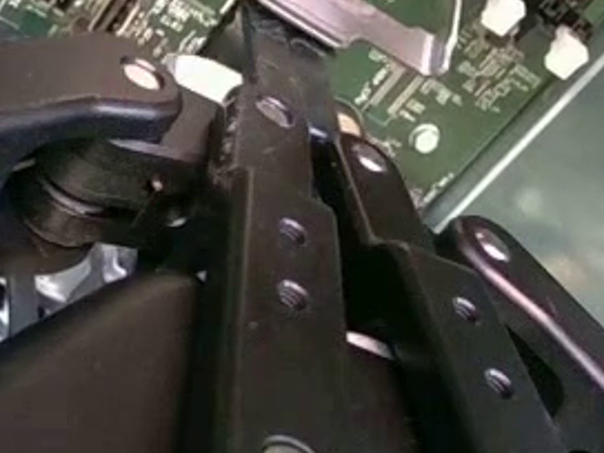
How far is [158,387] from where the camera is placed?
7.5 centimetres

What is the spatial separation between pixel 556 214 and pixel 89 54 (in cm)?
13.6

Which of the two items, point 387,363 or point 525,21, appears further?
point 525,21

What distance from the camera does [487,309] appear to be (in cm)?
10.2

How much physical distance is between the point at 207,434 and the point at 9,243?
0.157 feet

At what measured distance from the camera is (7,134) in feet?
0.296

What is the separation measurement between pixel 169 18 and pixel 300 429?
0.152 meters

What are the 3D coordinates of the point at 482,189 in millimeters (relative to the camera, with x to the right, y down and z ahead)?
(47, -10, 239)

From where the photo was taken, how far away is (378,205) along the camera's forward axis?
124 mm

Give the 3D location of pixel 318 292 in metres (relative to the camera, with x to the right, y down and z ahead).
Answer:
(0.001, 0.006, 0.088)

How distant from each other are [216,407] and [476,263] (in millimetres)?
60

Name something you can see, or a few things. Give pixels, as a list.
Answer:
- cpu cover (387,32)

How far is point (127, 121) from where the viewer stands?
0.108 metres

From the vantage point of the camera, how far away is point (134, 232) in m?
0.116

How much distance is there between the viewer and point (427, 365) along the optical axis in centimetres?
9.0

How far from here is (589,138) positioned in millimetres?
215

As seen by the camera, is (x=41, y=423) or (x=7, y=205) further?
(x=7, y=205)

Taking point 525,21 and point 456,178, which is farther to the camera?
point 456,178
